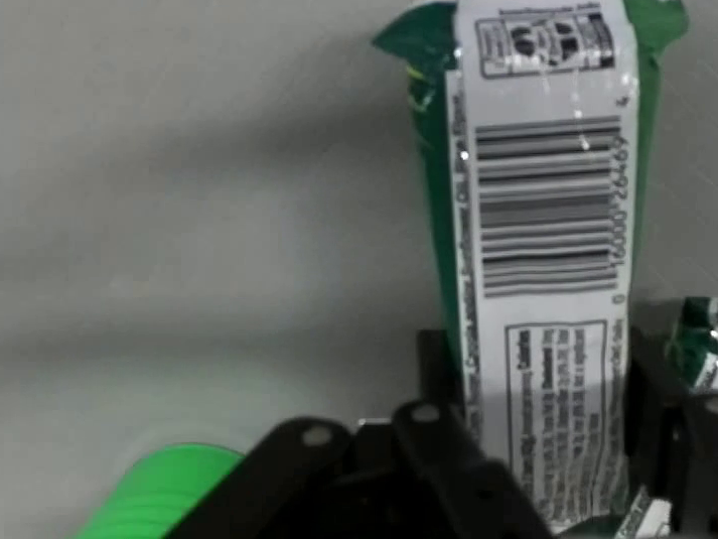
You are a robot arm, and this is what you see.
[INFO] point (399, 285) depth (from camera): 19 cm
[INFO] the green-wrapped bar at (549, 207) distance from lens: 13 cm
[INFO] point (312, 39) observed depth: 17 cm
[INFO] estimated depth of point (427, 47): 12 cm
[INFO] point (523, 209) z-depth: 13 cm
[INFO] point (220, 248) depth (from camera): 20 cm
